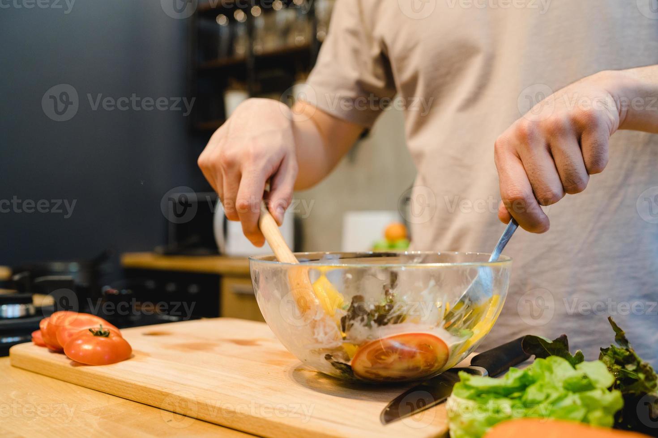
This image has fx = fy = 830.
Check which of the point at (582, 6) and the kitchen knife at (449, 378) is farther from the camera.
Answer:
the point at (582, 6)
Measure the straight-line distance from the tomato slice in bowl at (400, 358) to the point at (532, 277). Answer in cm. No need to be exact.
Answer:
44 centimetres
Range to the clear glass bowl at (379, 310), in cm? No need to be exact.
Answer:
73 centimetres
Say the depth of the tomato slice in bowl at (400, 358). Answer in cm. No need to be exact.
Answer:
74 centimetres
